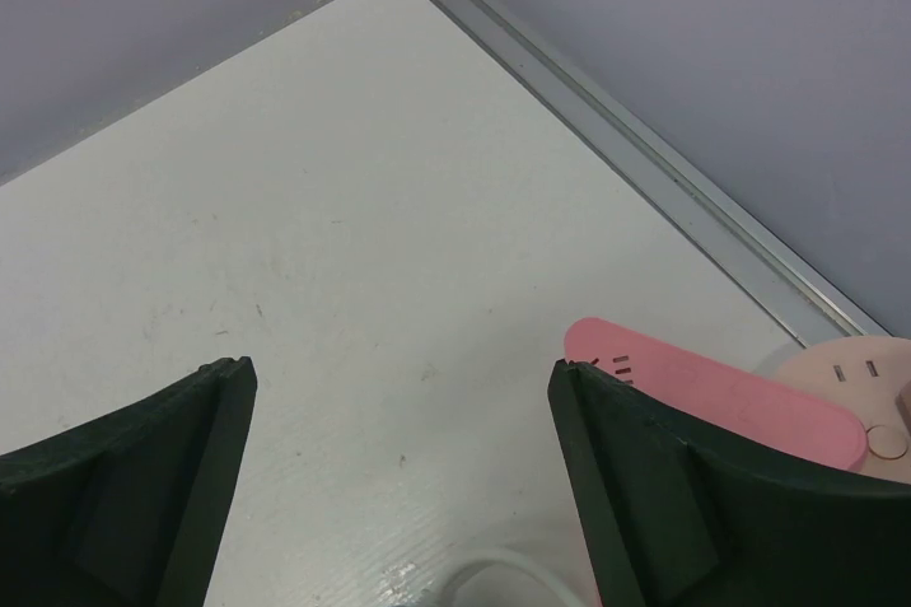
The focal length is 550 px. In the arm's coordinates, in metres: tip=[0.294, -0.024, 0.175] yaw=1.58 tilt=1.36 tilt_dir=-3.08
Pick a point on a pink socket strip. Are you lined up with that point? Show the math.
Pink socket strip: pixel (716, 398)
Spot straight below the gripper: (473, 481)
Error right in the image ~ 0.115 m
Error up in the image ~ 0.022 m
Image right, in the arm's axes = (cos(yaw), sin(yaw)) = (cos(1.58), sin(1.58)) = (-0.009, 1.000)
Image up, in the arm's axes = (-sin(yaw), cos(yaw)) = (-1.000, -0.009)
Move = error right * image right + error up * image up = 0.115 * (-0.009, 1.000) + 0.022 * (-1.000, -0.009) = (-0.023, 0.115) m
Target = tip + move = (0.294, -0.024) + (-0.023, 0.115) = (0.271, 0.091) m
Length of the move = sqrt((-0.023)**2 + 0.115**2) = 0.117 m
Lined up (within 0.02 m)? 0.117 >= 0.02, so no
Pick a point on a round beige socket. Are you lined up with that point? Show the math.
Round beige socket: pixel (868, 392)
Spot straight below the gripper: (473, 481)
Error right in the image ~ 0.181 m
Error up in the image ~ 0.024 m
Image right, in the arm's axes = (cos(yaw), sin(yaw)) = (cos(1.58), sin(1.58)) = (-0.009, 1.000)
Image up, in the arm's axes = (-sin(yaw), cos(yaw)) = (-1.000, -0.009)
Move = error right * image right + error up * image up = 0.181 * (-0.009, 1.000) + 0.024 * (-1.000, -0.009) = (-0.026, 0.181) m
Target = tip + move = (0.294, -0.024) + (-0.026, 0.181) = (0.268, 0.157) m
Length of the move = sqrt((-0.026)**2 + 0.181**2) = 0.183 m
Lined up (within 0.02 m)? 0.183 >= 0.02, so no
